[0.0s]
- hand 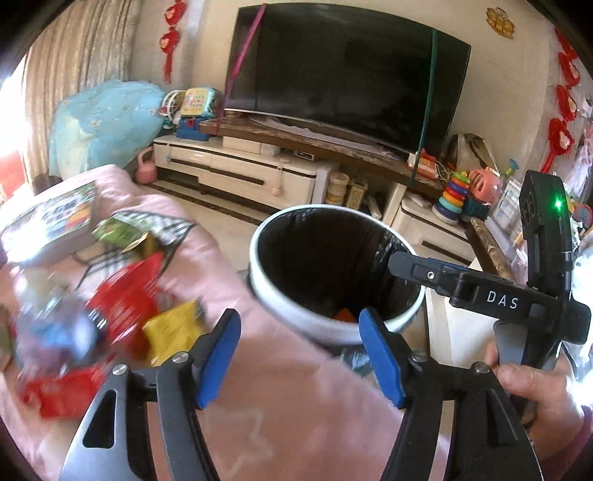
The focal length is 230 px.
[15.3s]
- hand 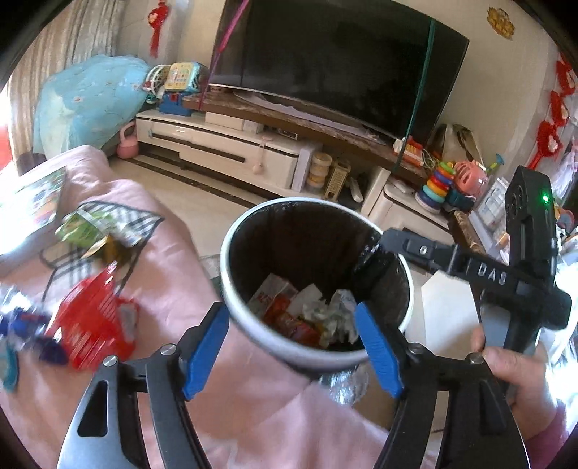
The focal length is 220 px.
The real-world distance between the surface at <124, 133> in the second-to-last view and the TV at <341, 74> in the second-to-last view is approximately 131.7 centimetres.
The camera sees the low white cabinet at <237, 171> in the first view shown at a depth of 107.8 centimetres.
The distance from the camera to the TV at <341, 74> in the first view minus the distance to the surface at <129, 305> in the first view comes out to 71.7 centimetres.
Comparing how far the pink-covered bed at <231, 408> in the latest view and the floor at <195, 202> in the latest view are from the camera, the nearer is the pink-covered bed.
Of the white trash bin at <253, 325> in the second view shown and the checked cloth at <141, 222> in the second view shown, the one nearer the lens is the white trash bin.
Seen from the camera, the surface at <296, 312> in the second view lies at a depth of 31.0 centimetres.
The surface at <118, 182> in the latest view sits 27.5 centimetres from the camera.
